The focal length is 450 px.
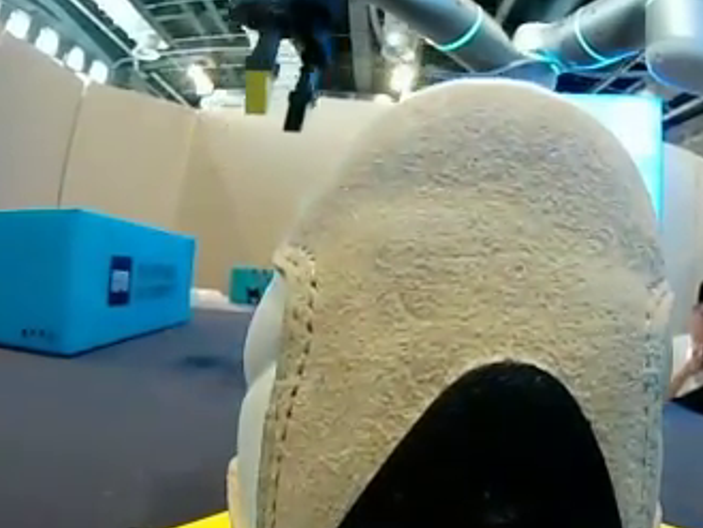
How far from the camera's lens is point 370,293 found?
0.07 m

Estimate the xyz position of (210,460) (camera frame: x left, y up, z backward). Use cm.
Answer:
(7.3, -9.3, -20.1)

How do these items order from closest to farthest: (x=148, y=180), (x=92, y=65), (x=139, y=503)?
(x=139, y=503), (x=148, y=180), (x=92, y=65)

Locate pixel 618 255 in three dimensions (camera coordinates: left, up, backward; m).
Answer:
(-0.044, 0.003, -0.066)

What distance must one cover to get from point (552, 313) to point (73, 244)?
1.440 ft

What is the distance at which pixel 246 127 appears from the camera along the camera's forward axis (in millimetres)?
2682

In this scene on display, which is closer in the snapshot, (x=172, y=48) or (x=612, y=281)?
(x=612, y=281)

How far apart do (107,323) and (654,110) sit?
6.664ft

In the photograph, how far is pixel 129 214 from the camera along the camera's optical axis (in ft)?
8.28

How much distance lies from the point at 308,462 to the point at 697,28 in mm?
535

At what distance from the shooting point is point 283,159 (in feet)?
8.54

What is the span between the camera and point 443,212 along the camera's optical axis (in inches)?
2.77

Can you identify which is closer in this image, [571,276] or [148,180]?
[571,276]

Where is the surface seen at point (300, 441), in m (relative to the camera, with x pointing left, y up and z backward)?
(0.008, -0.026, -0.064)

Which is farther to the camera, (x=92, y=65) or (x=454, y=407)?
(x=92, y=65)

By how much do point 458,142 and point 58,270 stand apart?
0.43 metres

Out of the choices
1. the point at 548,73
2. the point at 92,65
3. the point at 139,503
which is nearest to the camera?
the point at 139,503

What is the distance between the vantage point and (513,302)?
0.06m

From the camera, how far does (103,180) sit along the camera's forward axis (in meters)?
2.37

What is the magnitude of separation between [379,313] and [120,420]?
0.24 meters

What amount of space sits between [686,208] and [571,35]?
2.11 metres

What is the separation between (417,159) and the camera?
0.07m

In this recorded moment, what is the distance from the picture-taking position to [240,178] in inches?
104.69
